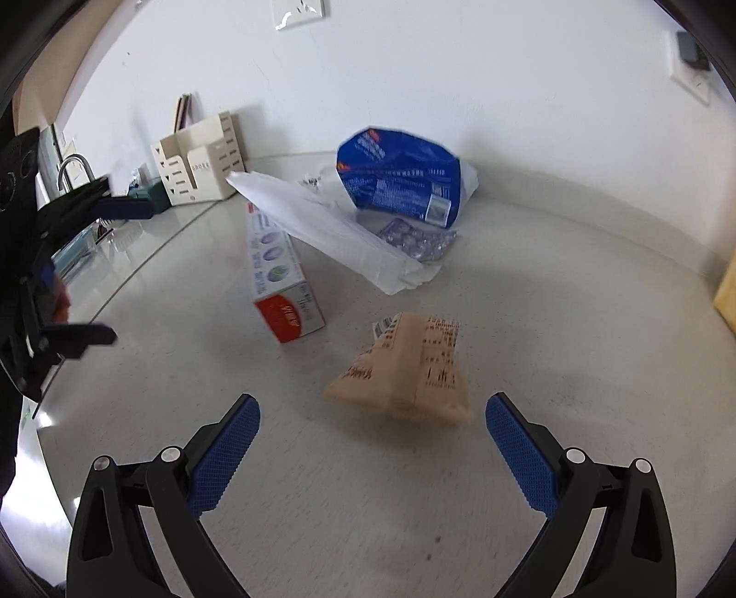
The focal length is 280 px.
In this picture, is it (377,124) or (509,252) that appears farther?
(377,124)

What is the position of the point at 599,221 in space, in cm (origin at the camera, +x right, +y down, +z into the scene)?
(33.8, -14.1, 30.2)

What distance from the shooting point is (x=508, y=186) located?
33.9 centimetres

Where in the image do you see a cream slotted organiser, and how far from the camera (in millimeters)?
(200, 157), 378 millimeters

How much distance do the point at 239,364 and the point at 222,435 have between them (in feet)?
0.43

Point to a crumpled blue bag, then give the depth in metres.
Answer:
[400, 175], 0.269 metres

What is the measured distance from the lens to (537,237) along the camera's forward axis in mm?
283

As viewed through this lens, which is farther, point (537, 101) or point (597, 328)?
point (537, 101)

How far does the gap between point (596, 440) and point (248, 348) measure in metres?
0.26

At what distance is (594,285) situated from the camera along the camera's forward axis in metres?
0.22

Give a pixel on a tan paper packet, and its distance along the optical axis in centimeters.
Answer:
[410, 368], 13.6 centimeters

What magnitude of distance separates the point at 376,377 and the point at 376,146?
0.26 m

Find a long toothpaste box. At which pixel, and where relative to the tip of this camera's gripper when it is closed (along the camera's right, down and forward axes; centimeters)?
(278, 276), offset (-6.3, -6.3, 5.5)

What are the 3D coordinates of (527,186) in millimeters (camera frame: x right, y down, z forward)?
(221, -183, 326)

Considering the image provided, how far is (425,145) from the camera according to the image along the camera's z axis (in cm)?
25.1

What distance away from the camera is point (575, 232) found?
0.29 m

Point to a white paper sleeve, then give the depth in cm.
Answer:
[331, 235], 19.2 cm

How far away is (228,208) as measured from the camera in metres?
0.42

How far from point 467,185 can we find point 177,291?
1.105ft

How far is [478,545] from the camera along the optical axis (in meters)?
0.10

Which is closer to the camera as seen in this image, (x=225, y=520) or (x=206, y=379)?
(x=225, y=520)

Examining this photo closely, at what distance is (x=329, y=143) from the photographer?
1.302 feet

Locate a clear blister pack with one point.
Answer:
(416, 239)
